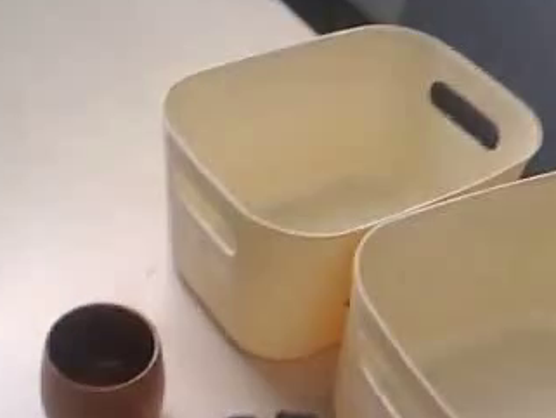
Query: which is deeper the surface at [421, 413] or the surface at [548, 207]
Result: the surface at [548, 207]
Query: distance from the surface at [548, 207] to the surface at [6, 340]?
Result: 37.6 cm
Query: What distance is the surface at [80, 103] from the camera at?
Result: 79.0 cm
Query: How far away does the surface at [6, 340] sit from the point where this was shot?
Result: 58.3 cm
Query: Ranking the surface at [265, 378] and the surface at [470, 52] by distance from the camera, which comes out farther?
Result: the surface at [470, 52]
